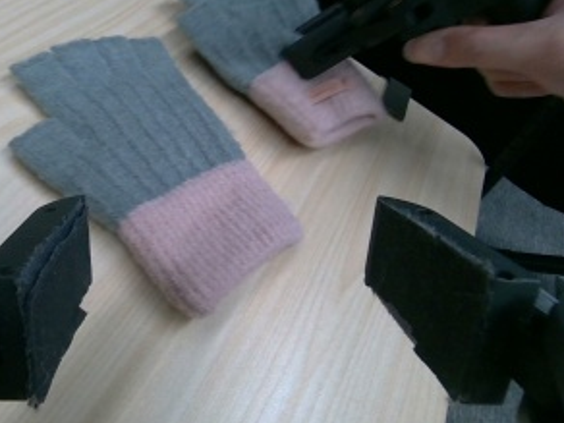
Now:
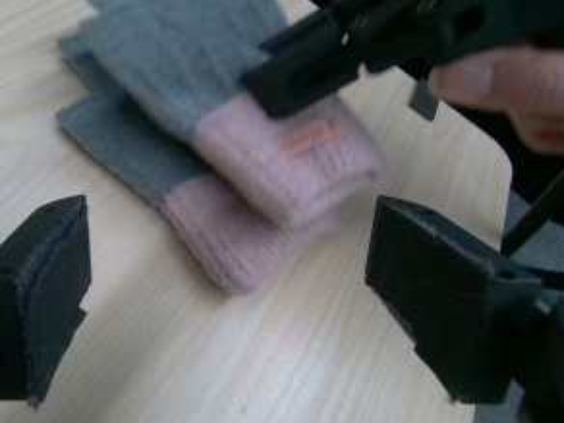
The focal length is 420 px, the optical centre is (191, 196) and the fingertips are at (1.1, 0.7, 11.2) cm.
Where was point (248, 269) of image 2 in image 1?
[203, 292]
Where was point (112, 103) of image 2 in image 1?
[68, 127]
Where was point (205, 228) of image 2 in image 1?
[160, 252]
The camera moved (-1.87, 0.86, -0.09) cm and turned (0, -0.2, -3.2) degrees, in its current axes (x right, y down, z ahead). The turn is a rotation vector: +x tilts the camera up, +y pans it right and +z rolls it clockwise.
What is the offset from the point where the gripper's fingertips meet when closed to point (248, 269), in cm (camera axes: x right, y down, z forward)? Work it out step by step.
Same point in image 1: (203, 292)
Lens distortion: small
With the camera's turn undone = (203, 292) rotated by (0, 0.2, 3.2) degrees = (199, 293)
Shift in x = 199 − 248 = -49 px
Pixels from centre = 199 − 191 = 8 px
Depth = (focal length × move right − pixels from centre × move ahead) ÷ shift = (420 × (-1.87) − 8 × (-0.09)) ÷ (-49) = (-785.4 − (-0.72)) ÷ (-49) = -784.68 ÷ (-49) = 16.0 cm
Right of the camera = (x − centre x) × depth ÷ focal length = (248 − 191) × 16.0 ÷ 420 = 2.2 cm
Down from the camera = (y − centre y) × depth ÷ focal length = (269 − 196) × 16.0 ÷ 420 = 2.8 cm
Offset = (right, down, depth) − fingertips = (2.2, 2.8, 16.0) − (1.1, 0.7, 11.2) = (1.1, 2.1, 4.8) cm
Between the fingers? no
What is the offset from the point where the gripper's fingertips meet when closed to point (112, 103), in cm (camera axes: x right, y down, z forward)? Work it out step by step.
Same point in image 1: (68, 127)
Lens distortion: small
With the camera's turn undone = (68, 127) rotated by (0, 0.2, 3.2) degrees = (74, 120)
Shift in x = 74 − 112 = -38 px
Pixels from centre = 74 − 191 = -117 px
Depth = (focal length × move right − pixels from centre × move ahead) ÷ shift = (420 × (-1.87) − (-117) × (-0.09)) ÷ (-38) = (-785.4 − 10.53) ÷ (-38) = -795.93 ÷ (-38) = 20.9 cm
Right of the camera = (x − centre x) × depth ÷ focal length = (112 − 191) × 20.9 ÷ 420 = -3.9 cm
Down from the camera = (y − centre y) × depth ÷ focal length = (103 − 196) × 20.9 ÷ 420 = -4.6 cm
Offset = (right, down, depth) − fingertips = (-3.9, -4.6, 20.9) − (1.1, 0.7, 11.2) = (-5.0, -5.3, 9.7) cm
Between the fingers? no
